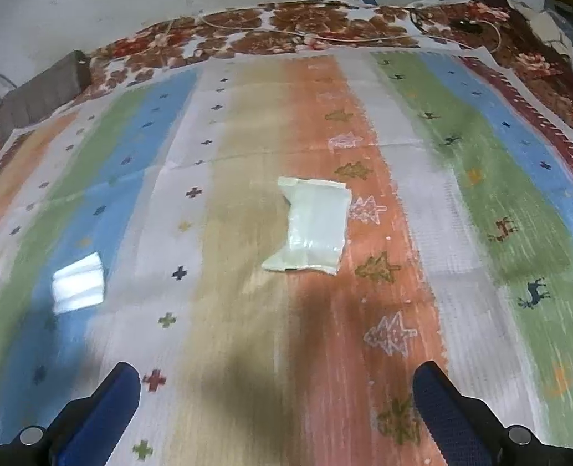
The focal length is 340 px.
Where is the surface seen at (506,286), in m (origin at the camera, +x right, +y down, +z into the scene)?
(0.198, 0.042, 0.257)

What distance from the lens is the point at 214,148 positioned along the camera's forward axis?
1.526 feet

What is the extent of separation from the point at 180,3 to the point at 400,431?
1203 mm

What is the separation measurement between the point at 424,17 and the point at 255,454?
3.348 ft

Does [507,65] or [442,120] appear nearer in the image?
[442,120]

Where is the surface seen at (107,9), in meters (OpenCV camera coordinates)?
(-0.598, -0.797, 0.869)

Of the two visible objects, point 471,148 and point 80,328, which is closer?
point 80,328

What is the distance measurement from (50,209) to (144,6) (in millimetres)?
853

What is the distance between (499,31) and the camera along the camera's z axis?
0.680m

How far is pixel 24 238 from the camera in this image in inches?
16.16

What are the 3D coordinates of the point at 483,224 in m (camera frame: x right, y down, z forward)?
(0.203, -0.013, 0.310)

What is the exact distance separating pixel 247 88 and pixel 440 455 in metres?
0.618

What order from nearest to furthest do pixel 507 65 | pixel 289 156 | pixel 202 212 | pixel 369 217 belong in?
1. pixel 369 217
2. pixel 202 212
3. pixel 289 156
4. pixel 507 65

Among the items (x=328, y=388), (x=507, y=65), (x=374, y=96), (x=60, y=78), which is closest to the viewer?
(x=328, y=388)

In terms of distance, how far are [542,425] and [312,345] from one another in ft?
0.649

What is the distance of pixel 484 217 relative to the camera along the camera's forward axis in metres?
0.317

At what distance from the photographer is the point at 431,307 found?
0.261 m

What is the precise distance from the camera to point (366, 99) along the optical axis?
1.704 feet

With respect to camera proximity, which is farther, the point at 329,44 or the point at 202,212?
the point at 329,44

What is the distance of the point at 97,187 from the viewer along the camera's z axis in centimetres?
45.9

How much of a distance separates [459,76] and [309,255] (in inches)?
22.55

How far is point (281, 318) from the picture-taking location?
27.0 cm

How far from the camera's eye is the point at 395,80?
0.572 meters
